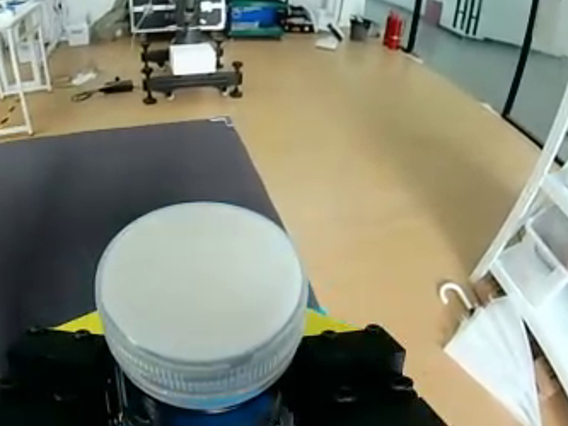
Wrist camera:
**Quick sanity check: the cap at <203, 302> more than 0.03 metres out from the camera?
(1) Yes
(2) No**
1

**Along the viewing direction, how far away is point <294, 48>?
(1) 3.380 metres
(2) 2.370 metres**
1

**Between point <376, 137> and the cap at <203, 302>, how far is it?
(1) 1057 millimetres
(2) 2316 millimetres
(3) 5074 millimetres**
2

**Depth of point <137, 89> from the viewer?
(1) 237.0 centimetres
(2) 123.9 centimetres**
1

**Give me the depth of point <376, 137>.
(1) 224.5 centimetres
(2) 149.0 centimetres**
1

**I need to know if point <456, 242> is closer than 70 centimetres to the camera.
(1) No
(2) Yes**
1

